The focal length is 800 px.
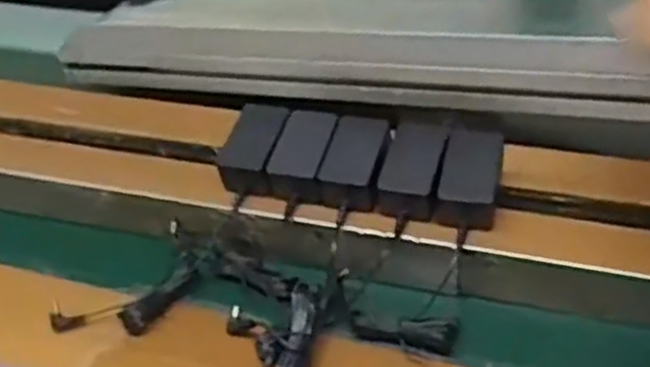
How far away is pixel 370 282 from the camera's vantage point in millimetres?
605

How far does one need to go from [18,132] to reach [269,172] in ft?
0.984

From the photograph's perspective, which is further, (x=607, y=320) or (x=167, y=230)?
(x=167, y=230)

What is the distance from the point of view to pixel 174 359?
58.3 centimetres

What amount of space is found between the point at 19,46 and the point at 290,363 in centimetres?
66.4

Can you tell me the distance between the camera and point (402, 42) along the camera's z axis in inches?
28.00

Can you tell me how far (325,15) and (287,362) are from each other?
1.418ft

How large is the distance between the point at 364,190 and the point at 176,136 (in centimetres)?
21.6

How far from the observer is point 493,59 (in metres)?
0.685

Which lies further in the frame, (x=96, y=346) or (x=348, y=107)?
(x=348, y=107)

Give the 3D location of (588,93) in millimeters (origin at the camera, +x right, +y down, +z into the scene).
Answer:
(215, -73, 646)

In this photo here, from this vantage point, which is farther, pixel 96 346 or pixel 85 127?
pixel 85 127

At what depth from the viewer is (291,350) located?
557 mm

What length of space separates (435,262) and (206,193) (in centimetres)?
21.0

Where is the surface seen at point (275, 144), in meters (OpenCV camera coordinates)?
(-0.039, -0.031, 0.634)

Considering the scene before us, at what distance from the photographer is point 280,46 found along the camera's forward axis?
744 mm

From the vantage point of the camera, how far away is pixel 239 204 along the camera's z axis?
0.638m

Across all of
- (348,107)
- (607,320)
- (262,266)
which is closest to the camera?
(607,320)

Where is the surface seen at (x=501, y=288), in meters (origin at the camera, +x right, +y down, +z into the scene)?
(0.137, 0.082, 0.607)

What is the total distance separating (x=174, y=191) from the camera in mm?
693

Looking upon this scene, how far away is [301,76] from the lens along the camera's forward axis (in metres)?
0.749

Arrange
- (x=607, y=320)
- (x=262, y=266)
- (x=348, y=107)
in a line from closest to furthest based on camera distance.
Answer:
(x=607, y=320) → (x=262, y=266) → (x=348, y=107)

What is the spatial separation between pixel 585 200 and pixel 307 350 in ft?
0.792
